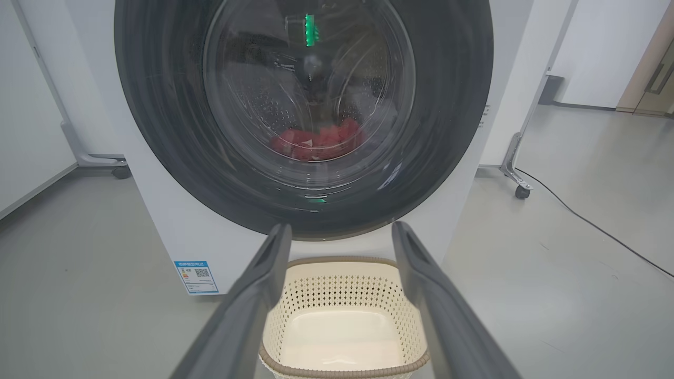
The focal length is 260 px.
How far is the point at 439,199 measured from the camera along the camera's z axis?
46.8 centimetres

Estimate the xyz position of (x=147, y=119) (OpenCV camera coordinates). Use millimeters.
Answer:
(-257, -111, 337)

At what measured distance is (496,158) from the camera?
3.660ft

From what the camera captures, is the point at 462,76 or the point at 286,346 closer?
the point at 462,76

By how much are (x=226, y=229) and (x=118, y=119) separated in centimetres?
23.6

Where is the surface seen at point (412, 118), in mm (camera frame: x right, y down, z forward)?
(112, -124, 383)

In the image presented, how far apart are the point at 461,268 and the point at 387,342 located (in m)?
0.400

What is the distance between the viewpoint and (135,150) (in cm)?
37.7

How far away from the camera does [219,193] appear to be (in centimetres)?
41.6

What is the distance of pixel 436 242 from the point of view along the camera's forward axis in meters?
0.529

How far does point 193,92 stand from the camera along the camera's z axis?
1.159 feet

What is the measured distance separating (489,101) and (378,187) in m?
0.205

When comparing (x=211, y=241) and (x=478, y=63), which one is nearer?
(x=478, y=63)

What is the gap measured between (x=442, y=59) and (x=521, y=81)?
83.6cm

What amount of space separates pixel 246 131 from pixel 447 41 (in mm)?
315

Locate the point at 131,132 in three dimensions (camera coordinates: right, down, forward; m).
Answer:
(-0.297, -0.100, 0.360)

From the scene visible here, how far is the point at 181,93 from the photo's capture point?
347mm

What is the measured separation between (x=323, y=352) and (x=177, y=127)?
0.459m

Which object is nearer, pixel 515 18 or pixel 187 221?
pixel 515 18

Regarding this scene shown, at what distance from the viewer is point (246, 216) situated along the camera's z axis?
0.436 meters

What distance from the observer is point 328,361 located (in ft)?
1.544
